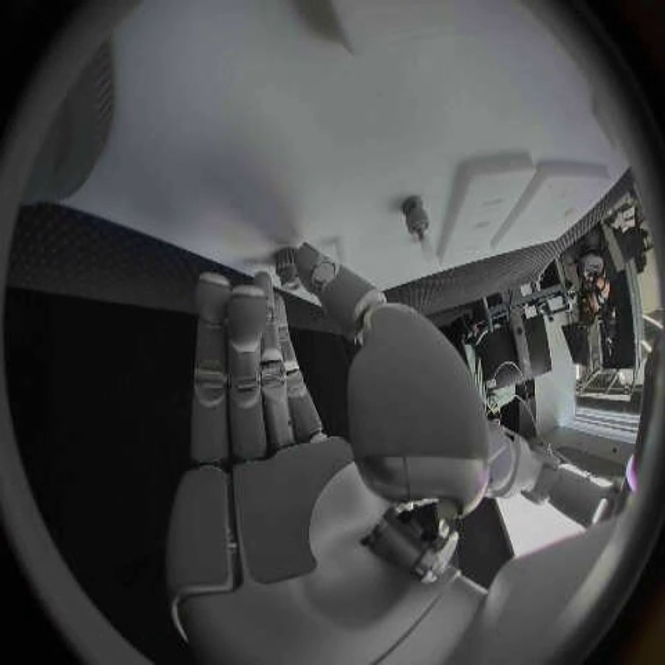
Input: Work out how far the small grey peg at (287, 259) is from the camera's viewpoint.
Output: 0.120 meters.
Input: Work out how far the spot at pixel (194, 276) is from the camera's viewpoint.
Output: 0.126 meters.
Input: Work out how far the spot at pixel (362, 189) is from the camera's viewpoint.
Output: 0.086 meters.
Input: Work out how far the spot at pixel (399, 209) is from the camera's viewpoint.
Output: 0.104 meters.
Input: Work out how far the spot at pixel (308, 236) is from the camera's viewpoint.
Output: 0.117 meters.
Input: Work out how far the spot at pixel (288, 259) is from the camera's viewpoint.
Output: 0.120 meters.
